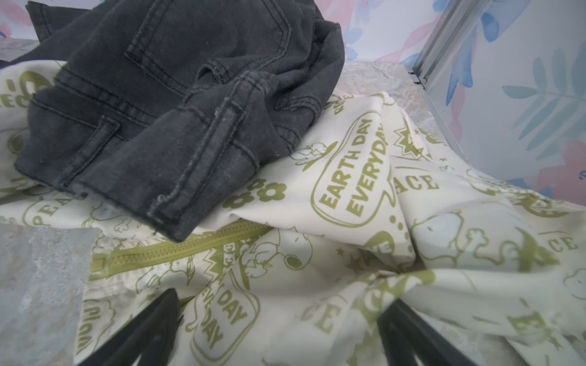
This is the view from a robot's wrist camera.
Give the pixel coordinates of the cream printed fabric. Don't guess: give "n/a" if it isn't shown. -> (349, 196)
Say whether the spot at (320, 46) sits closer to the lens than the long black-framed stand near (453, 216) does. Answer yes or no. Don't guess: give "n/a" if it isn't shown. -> n/a
